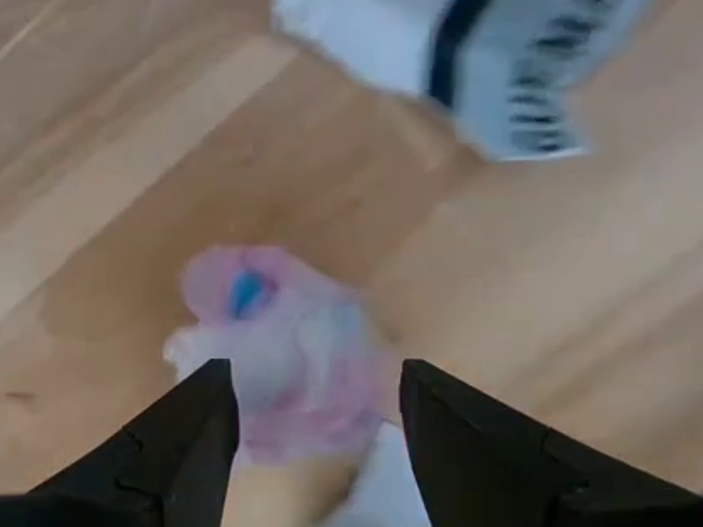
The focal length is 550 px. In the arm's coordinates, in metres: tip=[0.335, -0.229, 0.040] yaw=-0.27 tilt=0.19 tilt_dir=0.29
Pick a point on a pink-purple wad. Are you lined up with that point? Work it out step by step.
Pink-purple wad: pixel (276, 361)
Where the gripper would land: (308, 363)
Gap right in the picture ≈ -0.006 m
Gap up in the picture ≈ 0.000 m
Picture right, in the arm's axes = (cos(yaw), sin(yaw)) = (cos(-0.27), sin(-0.27)) = (0.964, -0.267)
Picture up, in the arm's axes = (-sin(yaw), cos(yaw)) = (0.267, 0.964)
Move = gap right × picture right + gap up × picture up = -0.006 × (0.964, -0.267) + 0.000 × (0.267, 0.964) = (-0.006, 0.002) m
Target = tip + move = (0.335, -0.229) + (-0.006, 0.002) = (0.329, -0.227) m
Distance to move = √((-0.006)² + 0.002²) = 0.006 m
Lined up (within 0.02 m)? 0.006 < 0.02, so yes
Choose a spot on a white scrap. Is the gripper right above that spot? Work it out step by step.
White scrap: pixel (377, 521)
Where the gripper would land: (308, 363)
Gap right in the picture ≈ 0.027 m
Gap up in the picture ≈ -0.061 m
Picture right, in the arm's axes = (cos(yaw), sin(yaw)) = (cos(-0.27), sin(-0.27)) = (0.964, -0.267)
Picture up, in the arm's axes = (-sin(yaw), cos(yaw)) = (0.267, 0.964)
Move = gap right × picture right + gap up × picture up = 0.027 × (0.964, -0.267) + (-0.061) × (0.267, 0.964) = (0.010, -0.066) m
Target = tip + move = (0.335, -0.229) + (0.010, -0.066) = (0.345, -0.295) m
Distance to move = √(0.010² + (-0.066)²) = 0.067 m
Lined up (within 0.02 m)? 0.067 ≥ 0.02, so no
